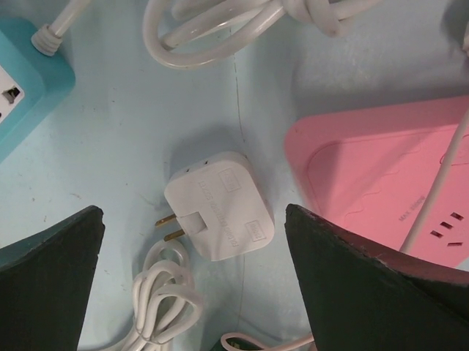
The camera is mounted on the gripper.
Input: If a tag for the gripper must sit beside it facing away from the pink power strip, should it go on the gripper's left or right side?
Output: Left.
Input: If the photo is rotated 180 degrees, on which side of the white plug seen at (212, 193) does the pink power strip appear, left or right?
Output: Left.
